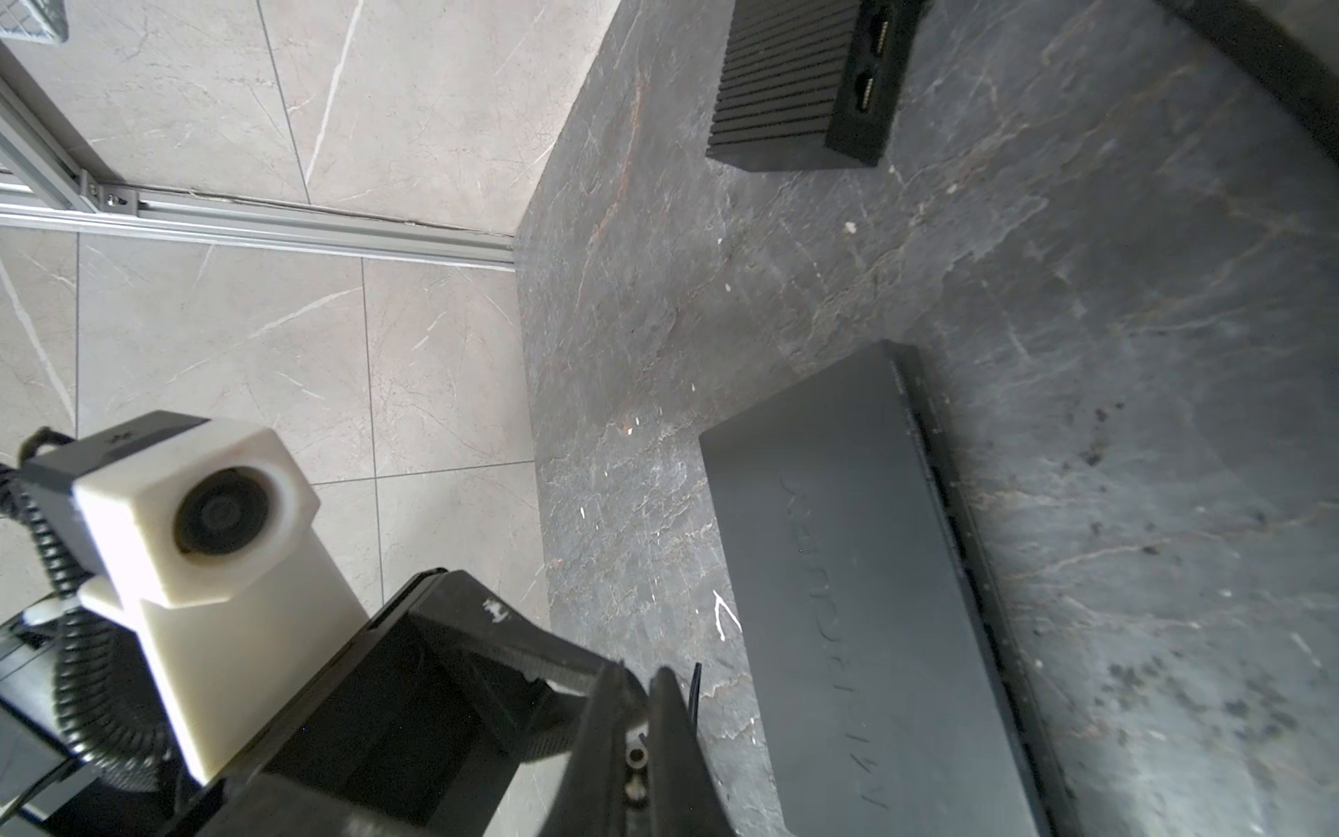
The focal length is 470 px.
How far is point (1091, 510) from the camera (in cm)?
12.3
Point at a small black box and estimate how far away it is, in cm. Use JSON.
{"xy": [816, 56], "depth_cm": 15.3}
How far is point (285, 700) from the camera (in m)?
0.134
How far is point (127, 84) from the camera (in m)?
0.385
